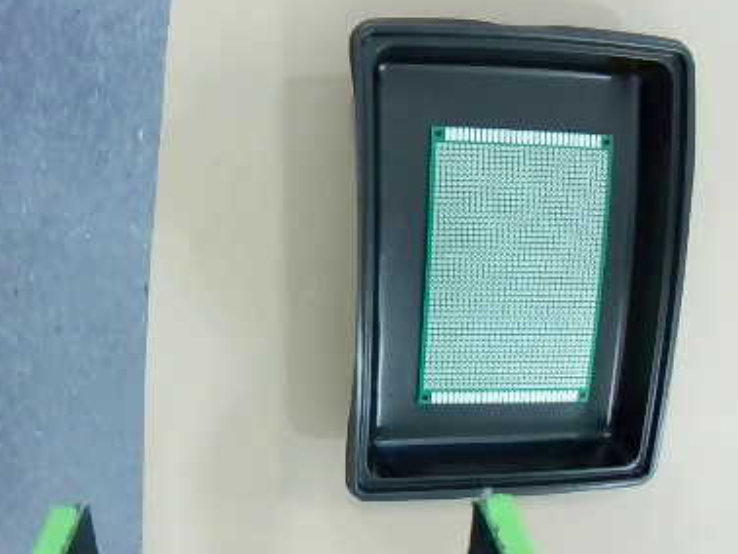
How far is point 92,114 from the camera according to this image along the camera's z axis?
3.634 ft

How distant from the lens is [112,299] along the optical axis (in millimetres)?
1178

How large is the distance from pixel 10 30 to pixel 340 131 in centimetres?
105.5

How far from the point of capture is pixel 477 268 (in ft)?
0.967

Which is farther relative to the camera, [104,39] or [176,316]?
[104,39]

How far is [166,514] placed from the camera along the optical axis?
1.024 feet

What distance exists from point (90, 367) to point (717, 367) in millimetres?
1120

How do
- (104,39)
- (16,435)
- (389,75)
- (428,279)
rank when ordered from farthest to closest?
1. (16,435)
2. (104,39)
3. (428,279)
4. (389,75)

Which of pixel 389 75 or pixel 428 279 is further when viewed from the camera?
pixel 428 279

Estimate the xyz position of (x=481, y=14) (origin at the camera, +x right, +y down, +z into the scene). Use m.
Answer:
(0.048, -0.107, 0.273)

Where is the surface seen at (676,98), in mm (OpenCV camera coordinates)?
(125, -72, 260)

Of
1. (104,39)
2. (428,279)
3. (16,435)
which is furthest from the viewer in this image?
(16,435)

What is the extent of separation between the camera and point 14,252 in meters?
1.146

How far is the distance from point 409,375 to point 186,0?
0.182 meters

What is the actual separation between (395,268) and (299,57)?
94 millimetres

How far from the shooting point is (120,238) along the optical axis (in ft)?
3.796

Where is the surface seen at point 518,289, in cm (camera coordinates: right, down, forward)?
(6.4, 0.5, 29.8)

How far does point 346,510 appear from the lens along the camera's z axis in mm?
318

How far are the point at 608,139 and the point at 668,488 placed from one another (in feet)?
0.589

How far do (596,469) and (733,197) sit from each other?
13.9 cm

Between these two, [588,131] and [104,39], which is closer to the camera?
[588,131]

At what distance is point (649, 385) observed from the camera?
0.286 m

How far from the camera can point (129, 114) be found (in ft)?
3.651
